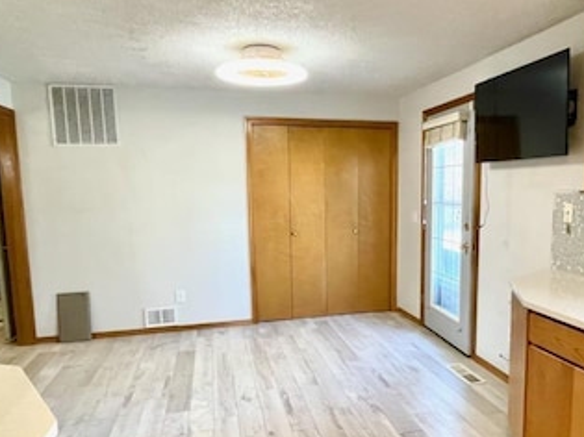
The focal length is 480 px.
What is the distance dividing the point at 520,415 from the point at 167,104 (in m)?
3.85

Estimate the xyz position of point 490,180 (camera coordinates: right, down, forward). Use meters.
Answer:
(1.45, -0.27, 3.31)

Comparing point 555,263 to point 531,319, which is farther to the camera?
point 555,263

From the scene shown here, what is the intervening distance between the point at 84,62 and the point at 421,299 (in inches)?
135

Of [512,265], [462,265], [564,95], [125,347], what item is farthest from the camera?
[125,347]

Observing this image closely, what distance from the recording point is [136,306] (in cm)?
470

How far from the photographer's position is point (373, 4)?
240 cm

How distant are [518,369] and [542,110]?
144 centimetres

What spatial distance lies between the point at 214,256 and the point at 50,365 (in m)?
1.59

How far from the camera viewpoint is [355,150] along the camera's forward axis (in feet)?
16.3

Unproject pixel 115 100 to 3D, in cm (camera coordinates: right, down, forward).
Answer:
(-148, -101, 455)

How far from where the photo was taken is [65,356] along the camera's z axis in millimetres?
4201

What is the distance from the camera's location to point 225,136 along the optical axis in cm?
471

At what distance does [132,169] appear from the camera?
461 cm

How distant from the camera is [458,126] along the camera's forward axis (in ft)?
12.0

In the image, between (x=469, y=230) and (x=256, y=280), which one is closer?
(x=469, y=230)

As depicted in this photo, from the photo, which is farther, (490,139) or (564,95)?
(490,139)

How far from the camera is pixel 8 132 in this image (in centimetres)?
440

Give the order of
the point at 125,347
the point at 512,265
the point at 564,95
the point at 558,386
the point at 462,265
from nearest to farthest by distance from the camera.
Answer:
1. the point at 558,386
2. the point at 564,95
3. the point at 512,265
4. the point at 462,265
5. the point at 125,347

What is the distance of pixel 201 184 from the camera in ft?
15.5

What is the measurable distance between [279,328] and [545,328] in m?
3.13

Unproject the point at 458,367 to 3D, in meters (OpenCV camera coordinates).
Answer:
(1.30, 1.15, 3.46)

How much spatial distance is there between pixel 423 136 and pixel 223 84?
184 centimetres
